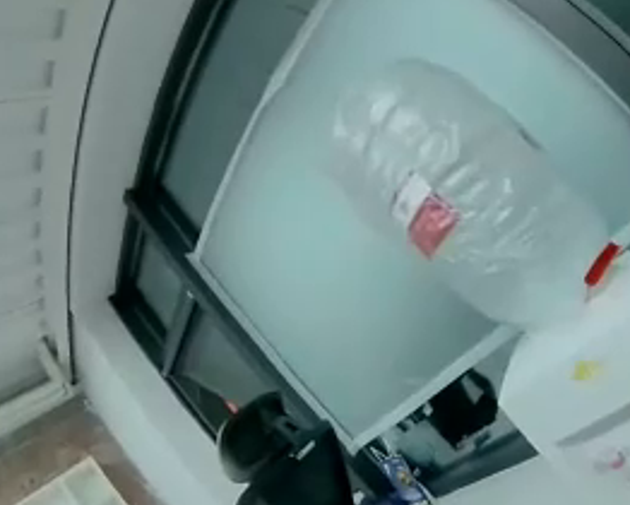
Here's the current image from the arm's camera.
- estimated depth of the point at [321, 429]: 1.039 meters.
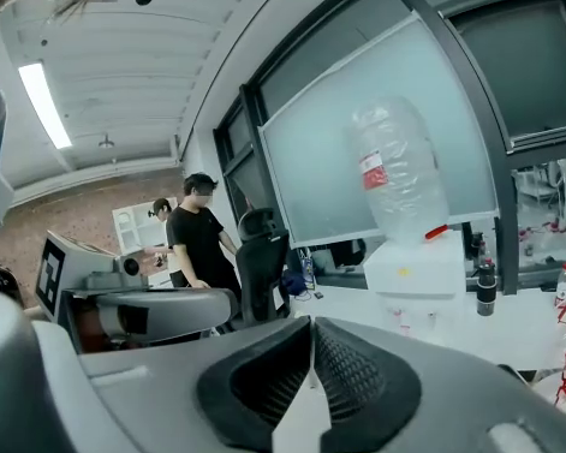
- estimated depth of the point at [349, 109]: 1.021 meters.
